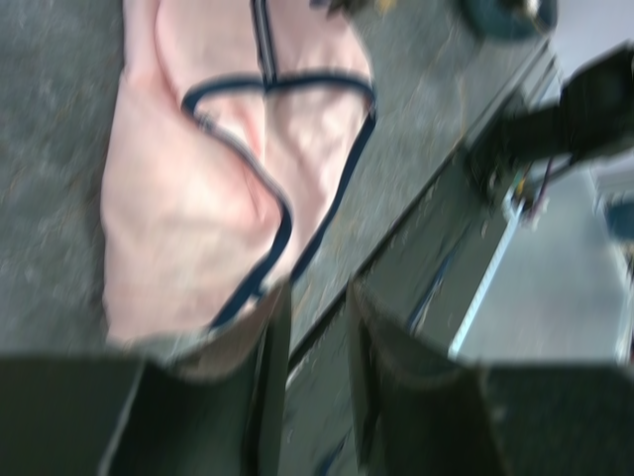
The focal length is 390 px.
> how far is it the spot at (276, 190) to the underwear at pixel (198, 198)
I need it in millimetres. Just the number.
43
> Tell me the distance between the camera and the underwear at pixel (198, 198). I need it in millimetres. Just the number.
199
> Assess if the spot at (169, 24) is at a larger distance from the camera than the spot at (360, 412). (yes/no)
yes
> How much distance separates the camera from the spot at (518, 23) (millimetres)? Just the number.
409
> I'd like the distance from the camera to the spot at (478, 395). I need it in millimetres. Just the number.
33
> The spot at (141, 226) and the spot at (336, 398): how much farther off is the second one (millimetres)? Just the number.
74
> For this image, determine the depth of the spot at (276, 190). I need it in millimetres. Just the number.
219
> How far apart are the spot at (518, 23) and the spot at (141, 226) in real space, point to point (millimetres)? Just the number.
435
